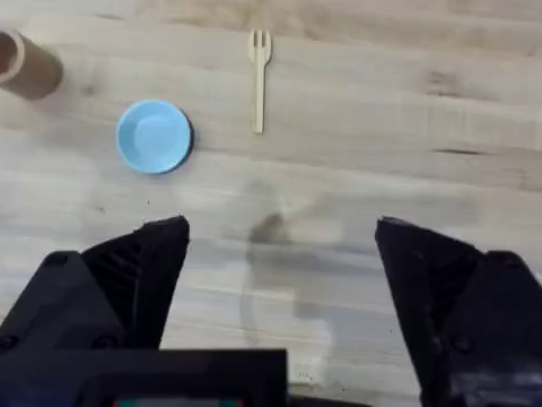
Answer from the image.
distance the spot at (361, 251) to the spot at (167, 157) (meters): 0.23
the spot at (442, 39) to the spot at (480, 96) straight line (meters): 0.07
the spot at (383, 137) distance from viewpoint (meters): 0.44
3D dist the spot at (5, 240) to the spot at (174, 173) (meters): 0.20
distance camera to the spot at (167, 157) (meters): 0.44
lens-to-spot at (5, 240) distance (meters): 0.45
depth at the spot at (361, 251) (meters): 0.43
